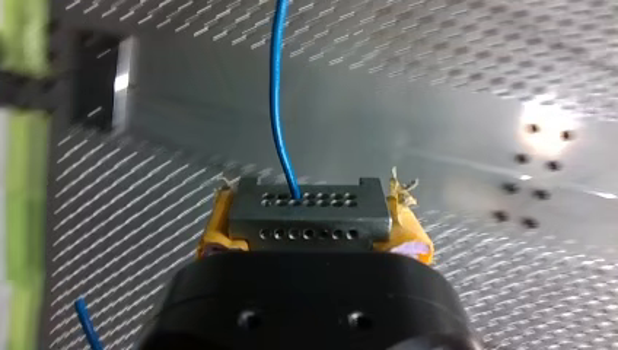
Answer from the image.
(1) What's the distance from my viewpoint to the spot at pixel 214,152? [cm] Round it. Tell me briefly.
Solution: Approximately 47cm.
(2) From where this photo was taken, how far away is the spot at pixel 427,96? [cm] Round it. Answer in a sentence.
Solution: The depth is 42cm.
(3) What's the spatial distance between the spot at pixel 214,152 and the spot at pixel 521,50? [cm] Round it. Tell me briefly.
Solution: roughly 32cm
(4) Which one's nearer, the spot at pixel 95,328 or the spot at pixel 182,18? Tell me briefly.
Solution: Looks like the spot at pixel 182,18.
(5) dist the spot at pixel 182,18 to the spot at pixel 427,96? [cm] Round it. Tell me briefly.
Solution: Roughly 25cm in a straight line.
